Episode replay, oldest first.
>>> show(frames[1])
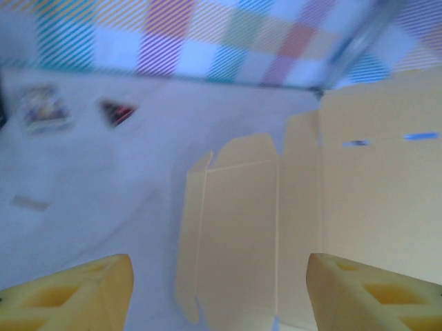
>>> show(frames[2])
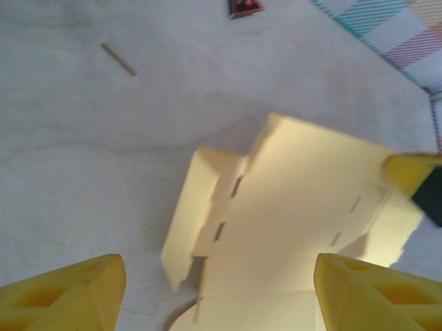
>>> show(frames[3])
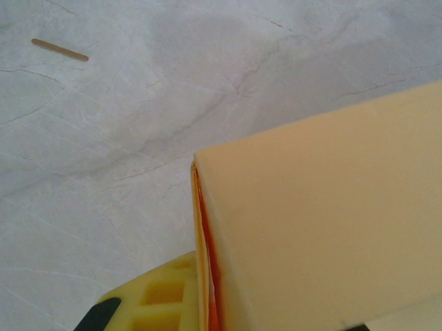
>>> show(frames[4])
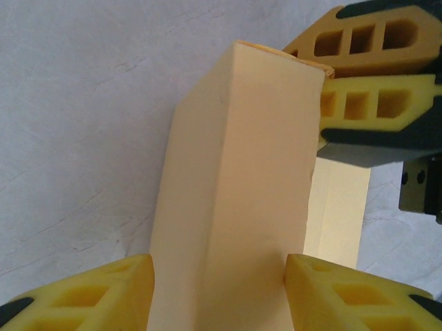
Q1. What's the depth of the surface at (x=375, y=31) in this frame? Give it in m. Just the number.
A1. 0.097

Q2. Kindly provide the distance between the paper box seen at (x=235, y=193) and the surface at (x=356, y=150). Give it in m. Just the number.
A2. 0.052

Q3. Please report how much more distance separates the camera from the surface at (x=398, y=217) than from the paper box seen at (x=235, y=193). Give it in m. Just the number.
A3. 0.186

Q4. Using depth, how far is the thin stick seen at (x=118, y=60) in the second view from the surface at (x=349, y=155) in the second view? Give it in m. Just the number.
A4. 0.232

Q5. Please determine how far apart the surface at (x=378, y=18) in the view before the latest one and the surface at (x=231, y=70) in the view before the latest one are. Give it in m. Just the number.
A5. 0.134

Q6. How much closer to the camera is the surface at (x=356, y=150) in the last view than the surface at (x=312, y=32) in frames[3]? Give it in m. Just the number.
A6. 0.104

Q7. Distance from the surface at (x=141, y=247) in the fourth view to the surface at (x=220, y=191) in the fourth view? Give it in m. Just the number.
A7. 0.116

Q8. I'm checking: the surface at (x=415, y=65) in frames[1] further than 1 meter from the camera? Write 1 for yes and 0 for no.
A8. 0

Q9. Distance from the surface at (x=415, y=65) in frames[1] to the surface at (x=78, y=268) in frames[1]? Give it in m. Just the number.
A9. 0.862

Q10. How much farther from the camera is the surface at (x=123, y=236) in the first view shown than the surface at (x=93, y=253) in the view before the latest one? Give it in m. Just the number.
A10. 0.202

